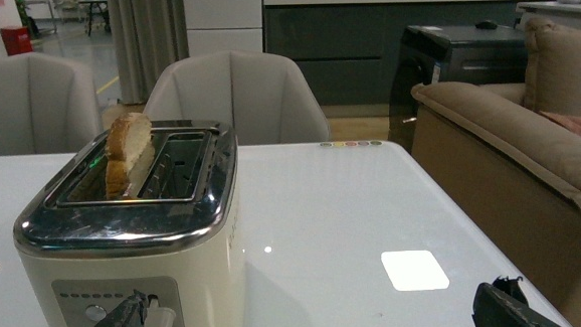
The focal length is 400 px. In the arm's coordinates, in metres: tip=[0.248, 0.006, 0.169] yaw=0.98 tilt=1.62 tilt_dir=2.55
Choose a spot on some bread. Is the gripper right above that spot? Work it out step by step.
Bread: at (126, 149)
Spot straight below the gripper: below the picture
Error right in the picture: about -0.120 m
Error up in the picture: about 0.234 m
Picture right, in the arm's axes = (cos(yaw), sin(yaw)) = (cos(0.98), sin(0.98)) = (0.557, 0.830)
Picture up, in the arm's axes = (-sin(yaw), cos(yaw)) = (-0.830, 0.557)
Move = error right * picture right + error up * picture up = -0.120 * (0.557, 0.830) + 0.234 * (-0.830, 0.557) = (-0.261, 0.031) m
New position = tip + move = (0.248, 0.006) + (-0.261, 0.031) = (-0.013, 0.037) m
Length of the move = sqrt((-0.261)^2 + 0.031^2) = 0.263 m
Lined up (within 0.02 m)? 0.263 >= 0.02, so no
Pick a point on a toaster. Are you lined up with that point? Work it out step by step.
Toaster: at (134, 262)
Spot straight below the gripper: below the picture
Error right in the picture: about -0.091 m
Error up in the picture: about 0.130 m
Picture right, in the arm's axes = (cos(yaw), sin(yaw)) = (cos(0.98), sin(0.98)) = (0.557, 0.830)
Picture up, in the arm's axes = (-sin(yaw), cos(yaw)) = (-0.830, 0.557)
Move = error right * picture right + error up * picture up = -0.091 * (0.557, 0.830) + 0.130 * (-0.830, 0.557) = (-0.159, -0.003) m
New position = tip + move = (0.248, 0.006) + (-0.159, -0.003) = (0.089, 0.003) m
Length of the move = sqrt((-0.159)^2 + (-0.003)^2) = 0.159 m
Lined up (within 0.02 m)? 0.159 >= 0.02, so no
